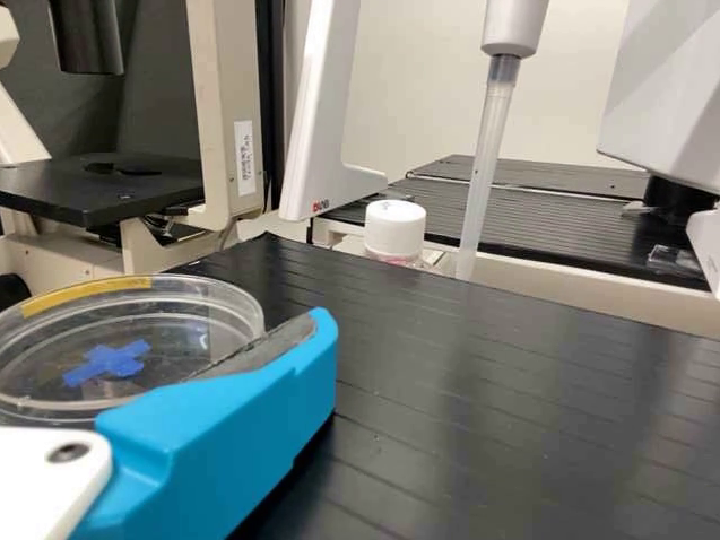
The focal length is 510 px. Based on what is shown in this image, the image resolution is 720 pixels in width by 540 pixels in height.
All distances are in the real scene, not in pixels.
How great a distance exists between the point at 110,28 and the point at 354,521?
406 millimetres

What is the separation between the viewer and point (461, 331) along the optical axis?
25.1cm

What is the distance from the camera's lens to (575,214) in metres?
0.49

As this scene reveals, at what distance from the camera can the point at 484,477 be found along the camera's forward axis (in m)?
0.16

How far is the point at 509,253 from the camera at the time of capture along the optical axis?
0.39 metres

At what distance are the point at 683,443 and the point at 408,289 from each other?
156 mm

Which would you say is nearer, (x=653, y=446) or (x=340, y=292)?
(x=653, y=446)

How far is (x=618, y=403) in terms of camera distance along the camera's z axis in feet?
0.65

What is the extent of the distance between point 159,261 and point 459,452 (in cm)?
33.1

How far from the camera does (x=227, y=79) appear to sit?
0.35 metres

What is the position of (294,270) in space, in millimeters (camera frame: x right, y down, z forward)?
(-42, 0, 322)

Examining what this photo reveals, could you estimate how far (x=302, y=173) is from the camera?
400 millimetres

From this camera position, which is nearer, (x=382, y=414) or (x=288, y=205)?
(x=382, y=414)

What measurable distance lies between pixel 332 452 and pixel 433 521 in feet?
0.13

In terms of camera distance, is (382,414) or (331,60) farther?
(331,60)

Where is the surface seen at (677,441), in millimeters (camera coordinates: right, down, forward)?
(110, 60, 178)

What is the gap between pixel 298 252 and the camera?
0.36 metres

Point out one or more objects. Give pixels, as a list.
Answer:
- petri dish (130, 327)
